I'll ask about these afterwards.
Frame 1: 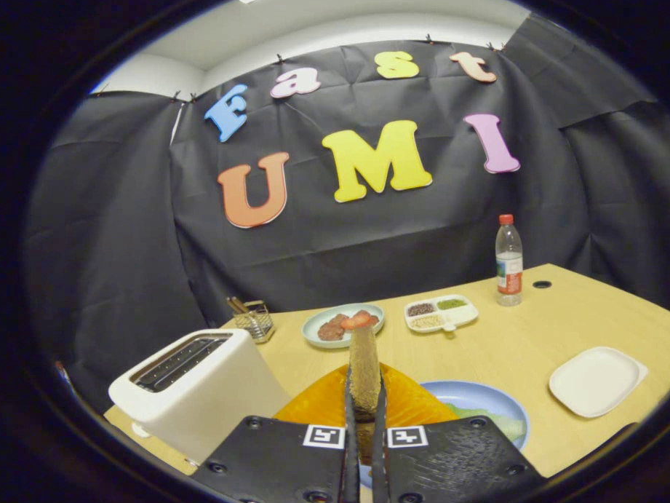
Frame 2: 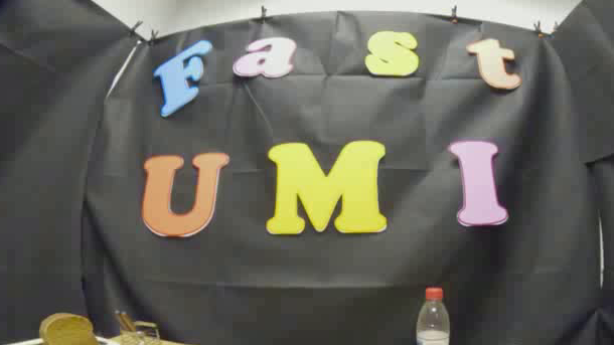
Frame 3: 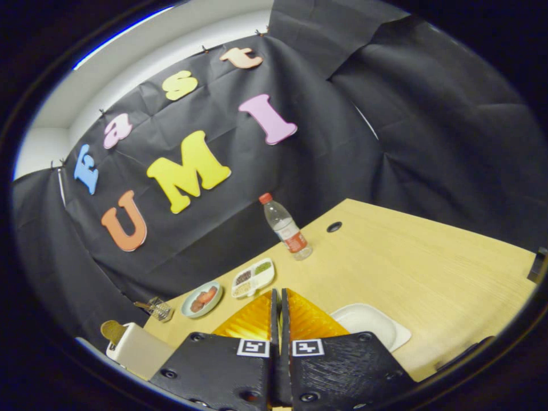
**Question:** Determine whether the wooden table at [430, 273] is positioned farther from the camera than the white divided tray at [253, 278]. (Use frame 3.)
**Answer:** No

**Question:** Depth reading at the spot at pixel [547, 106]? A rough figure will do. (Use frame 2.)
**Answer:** Roughly 916 mm

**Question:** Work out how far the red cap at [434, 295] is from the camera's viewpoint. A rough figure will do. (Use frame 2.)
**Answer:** Roughly 499 mm

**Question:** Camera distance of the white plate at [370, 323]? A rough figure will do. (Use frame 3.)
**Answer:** Roughly 186 mm

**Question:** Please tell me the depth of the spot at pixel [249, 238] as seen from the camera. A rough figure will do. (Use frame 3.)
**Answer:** Roughly 852 mm

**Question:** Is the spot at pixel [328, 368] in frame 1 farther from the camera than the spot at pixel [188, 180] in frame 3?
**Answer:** No

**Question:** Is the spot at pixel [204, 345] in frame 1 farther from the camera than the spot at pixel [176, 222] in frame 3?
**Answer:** No

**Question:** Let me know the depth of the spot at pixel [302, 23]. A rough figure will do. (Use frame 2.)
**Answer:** Roughly 1242 mm

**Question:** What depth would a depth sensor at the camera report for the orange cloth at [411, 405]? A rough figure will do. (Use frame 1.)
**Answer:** Roughly 76 mm

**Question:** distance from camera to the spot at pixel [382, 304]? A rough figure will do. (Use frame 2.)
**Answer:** Roughly 822 mm

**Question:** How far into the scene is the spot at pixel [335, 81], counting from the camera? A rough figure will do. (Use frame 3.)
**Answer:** Roughly 674 mm

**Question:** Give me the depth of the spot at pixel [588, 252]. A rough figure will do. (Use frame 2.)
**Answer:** Roughly 688 mm

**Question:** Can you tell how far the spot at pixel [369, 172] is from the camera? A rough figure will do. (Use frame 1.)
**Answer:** Roughly 799 mm

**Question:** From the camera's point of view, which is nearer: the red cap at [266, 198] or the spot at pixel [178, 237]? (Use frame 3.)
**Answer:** The red cap at [266, 198]

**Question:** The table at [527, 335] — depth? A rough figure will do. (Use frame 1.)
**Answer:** Roughly 280 mm

